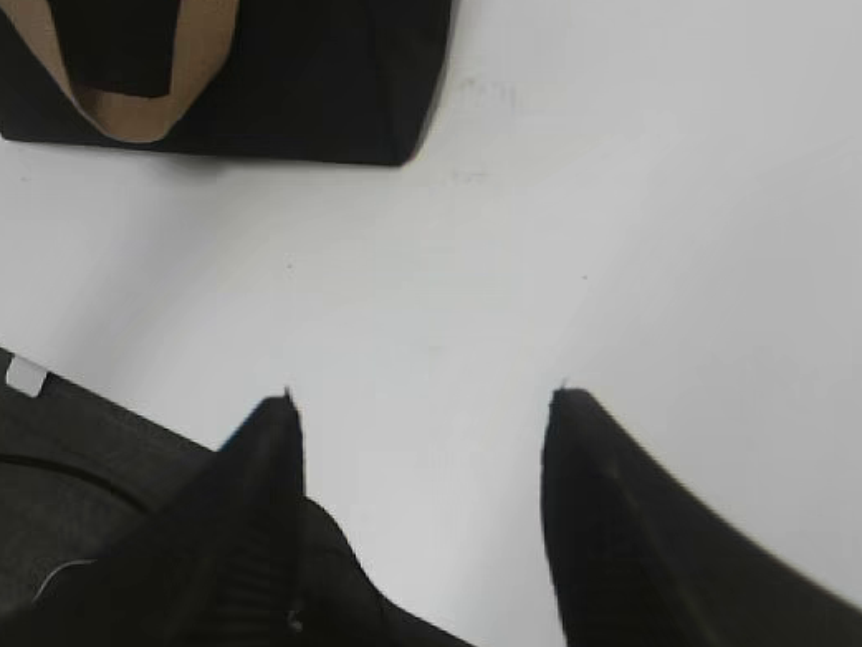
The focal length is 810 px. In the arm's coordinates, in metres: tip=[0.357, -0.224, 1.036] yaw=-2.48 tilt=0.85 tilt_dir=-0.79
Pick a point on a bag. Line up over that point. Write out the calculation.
Bag: at (247, 38)
Spot straight below the gripper: (492, 581)
Offset right in the picture ≈ -0.097 m
Offset up in the picture ≈ 0.229 m
Picture right, in the arm's axes = (cos(yaw), sin(yaw)) = (cos(-2.48), sin(-2.48)) = (-0.789, -0.614)
Picture up, in the arm's axes = (-sin(yaw), cos(yaw)) = (0.614, -0.789)
Move = offset right × picture right + offset up × picture up = -0.097 × (-0.789, -0.614) + 0.229 × (0.614, -0.789) = (0.217, -0.121) m
New position = tip + move = (0.357, -0.224) + (0.217, -0.121) = (0.574, -0.345) m
Length of the move = √(0.217² + (-0.121)²) = 0.248 m
Lined up before moving (within 0.02 m)? 0.248 ≥ 0.02, so no
